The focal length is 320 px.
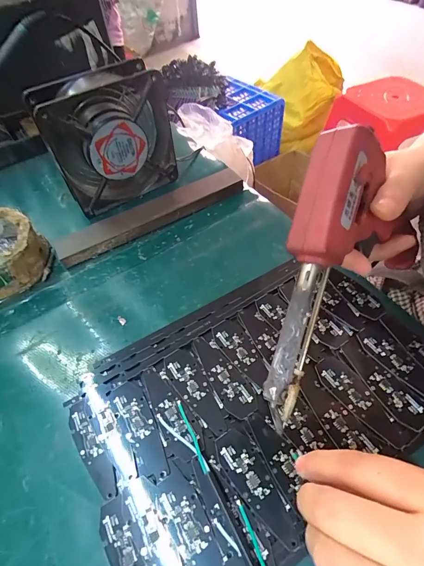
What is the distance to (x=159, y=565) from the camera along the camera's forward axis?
0.573ft

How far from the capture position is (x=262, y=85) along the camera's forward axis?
1.337 metres

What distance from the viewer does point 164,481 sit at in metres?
0.195

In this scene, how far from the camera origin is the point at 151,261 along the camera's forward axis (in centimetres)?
31.5

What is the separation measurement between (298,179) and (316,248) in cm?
109.7

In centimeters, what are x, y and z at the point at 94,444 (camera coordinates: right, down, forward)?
(-7.9, 10.8, 21.3)

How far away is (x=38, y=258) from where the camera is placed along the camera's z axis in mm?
303

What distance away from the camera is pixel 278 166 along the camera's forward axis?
1183 mm

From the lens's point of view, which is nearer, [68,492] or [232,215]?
[68,492]

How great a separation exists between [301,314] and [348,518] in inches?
3.70

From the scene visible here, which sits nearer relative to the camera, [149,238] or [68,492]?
[68,492]

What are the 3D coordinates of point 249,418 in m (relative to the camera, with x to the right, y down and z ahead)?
(0.025, 0.091, 0.212)

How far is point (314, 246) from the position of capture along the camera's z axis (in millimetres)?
177

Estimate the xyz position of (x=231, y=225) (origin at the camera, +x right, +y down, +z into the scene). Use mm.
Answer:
(21, -61, 339)

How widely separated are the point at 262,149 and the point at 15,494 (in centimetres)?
122.8

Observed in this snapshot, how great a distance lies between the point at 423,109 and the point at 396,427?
1.180 meters

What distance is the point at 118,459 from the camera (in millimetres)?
205

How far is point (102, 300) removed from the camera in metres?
0.291

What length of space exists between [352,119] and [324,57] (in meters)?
0.512

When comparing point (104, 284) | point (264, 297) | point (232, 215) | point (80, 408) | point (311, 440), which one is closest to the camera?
point (311, 440)

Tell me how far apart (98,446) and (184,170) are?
0.312m

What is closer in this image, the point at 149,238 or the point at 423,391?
the point at 423,391

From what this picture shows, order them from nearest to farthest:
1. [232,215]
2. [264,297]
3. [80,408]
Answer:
[80,408]
[264,297]
[232,215]
